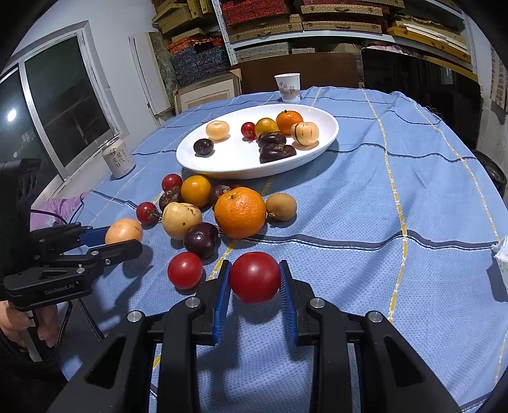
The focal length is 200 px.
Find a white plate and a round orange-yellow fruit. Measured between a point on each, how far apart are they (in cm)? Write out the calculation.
White plate: pixel (235, 158), depth ≈ 27.8 cm
Round orange-yellow fruit: pixel (240, 210), depth ≈ 15.9 cm
Offset across the image ≈ 8.2 cm
Depth offset = 27.8 - 15.9 = 11.9 cm
Distance = √(offset across the image² + depth offset²) = √(8.2² + 11.9²) = 14.5 cm
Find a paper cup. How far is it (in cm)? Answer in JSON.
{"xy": [288, 82], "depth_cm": 43.7}
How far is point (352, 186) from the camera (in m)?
0.192
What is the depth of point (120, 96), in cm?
99.8
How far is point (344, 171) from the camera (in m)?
0.211
